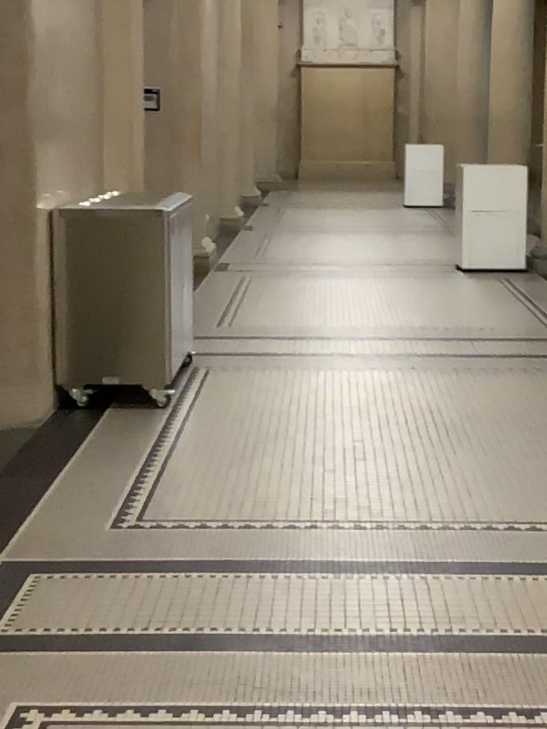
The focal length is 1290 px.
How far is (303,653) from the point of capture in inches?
142

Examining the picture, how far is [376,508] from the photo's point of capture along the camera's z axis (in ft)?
15.9

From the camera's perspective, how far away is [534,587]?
4.08 m

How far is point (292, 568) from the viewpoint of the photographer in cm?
426

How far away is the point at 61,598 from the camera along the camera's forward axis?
13.2 feet
